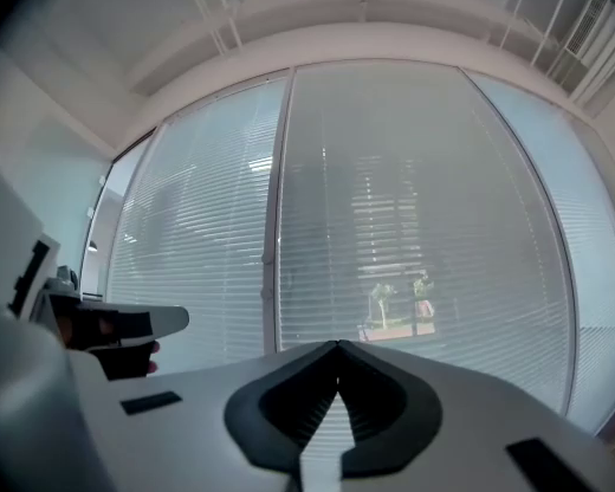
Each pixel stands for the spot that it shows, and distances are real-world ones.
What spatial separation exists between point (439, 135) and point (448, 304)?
65.9cm

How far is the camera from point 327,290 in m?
0.48

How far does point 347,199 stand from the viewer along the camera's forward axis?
550 mm

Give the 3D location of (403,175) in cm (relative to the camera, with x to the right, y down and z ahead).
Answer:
(31.8, -24.4, 52.9)

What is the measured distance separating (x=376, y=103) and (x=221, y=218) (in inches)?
32.62

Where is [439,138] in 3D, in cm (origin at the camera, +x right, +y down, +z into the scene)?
(50.8, -44.3, 54.0)

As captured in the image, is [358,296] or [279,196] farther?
[279,196]

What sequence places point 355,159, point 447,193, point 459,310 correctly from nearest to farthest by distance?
1. point 459,310
2. point 447,193
3. point 355,159

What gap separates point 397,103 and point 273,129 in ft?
1.91

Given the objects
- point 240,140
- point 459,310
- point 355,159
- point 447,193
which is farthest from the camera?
point 240,140

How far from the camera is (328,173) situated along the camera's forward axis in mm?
595

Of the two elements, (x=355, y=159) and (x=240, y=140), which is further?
(x=240, y=140)

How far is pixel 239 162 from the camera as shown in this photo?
2.354 ft

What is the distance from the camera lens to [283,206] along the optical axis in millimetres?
596

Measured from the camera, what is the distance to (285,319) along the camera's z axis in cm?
48.5

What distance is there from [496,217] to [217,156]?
45.96 inches

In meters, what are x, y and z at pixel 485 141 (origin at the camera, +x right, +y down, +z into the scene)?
(0.751, -0.482, 0.489)

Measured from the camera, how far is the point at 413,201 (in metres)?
0.50

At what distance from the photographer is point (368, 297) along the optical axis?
1.467 feet

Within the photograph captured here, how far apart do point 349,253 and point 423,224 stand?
249 mm

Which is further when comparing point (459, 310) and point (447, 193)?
point (447, 193)

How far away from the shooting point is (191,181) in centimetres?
77.0

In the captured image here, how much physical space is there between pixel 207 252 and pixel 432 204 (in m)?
0.78
